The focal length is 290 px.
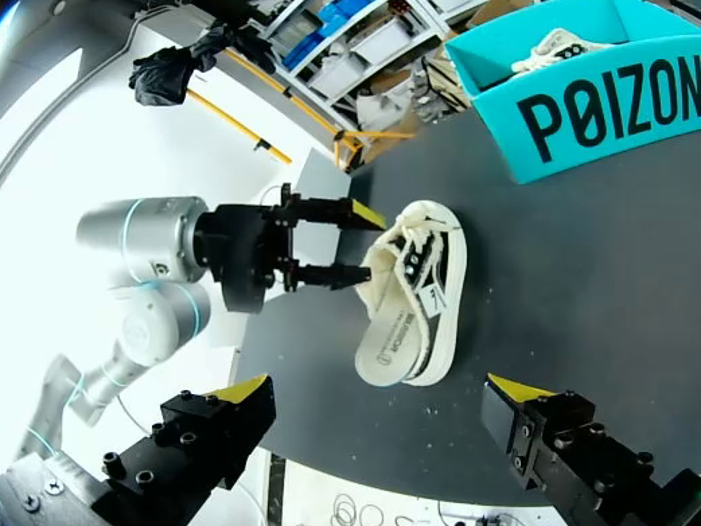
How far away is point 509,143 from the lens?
29.0 centimetres

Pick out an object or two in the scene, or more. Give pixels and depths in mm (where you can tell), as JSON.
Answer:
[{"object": "shoebox", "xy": [607, 97]}, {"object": "shoe", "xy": [413, 297], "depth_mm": 294}]

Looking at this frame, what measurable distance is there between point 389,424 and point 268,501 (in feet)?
5.702

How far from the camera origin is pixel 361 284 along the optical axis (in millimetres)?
339

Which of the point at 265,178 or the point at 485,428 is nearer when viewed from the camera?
the point at 485,428

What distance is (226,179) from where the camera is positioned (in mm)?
1772

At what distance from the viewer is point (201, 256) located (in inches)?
10.48

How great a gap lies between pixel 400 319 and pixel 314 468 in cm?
30.5

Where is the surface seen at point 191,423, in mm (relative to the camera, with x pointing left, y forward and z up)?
(47, 63, -44)

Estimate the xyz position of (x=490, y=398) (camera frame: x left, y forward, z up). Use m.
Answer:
(-0.051, 0.087, -0.050)

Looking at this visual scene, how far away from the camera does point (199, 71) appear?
5.110 ft

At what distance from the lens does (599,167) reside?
0.251 meters

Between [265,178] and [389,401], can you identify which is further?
[265,178]

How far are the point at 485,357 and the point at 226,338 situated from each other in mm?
1609

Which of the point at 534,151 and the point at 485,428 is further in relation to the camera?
the point at 534,151

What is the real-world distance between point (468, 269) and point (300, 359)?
0.360m

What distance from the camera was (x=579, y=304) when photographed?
8.70 inches

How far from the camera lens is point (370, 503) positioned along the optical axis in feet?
3.133
